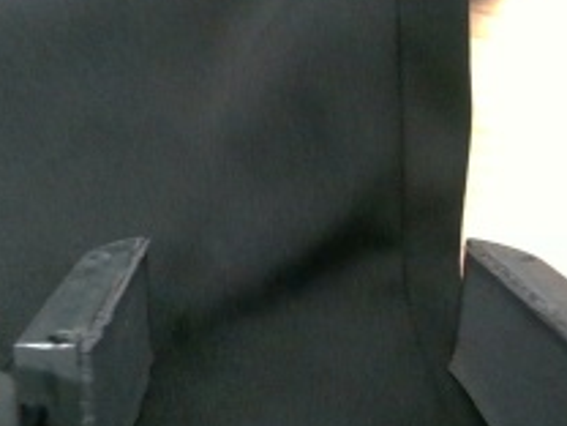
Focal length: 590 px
The camera sees point (55, 143) at a depth of 15 centimetres.
Point (219, 378) is at a depth of 11 centimetres.
Point (170, 424) is at a depth of 11 centimetres.
The distance from the camera to point (12, 146) is 15 centimetres.
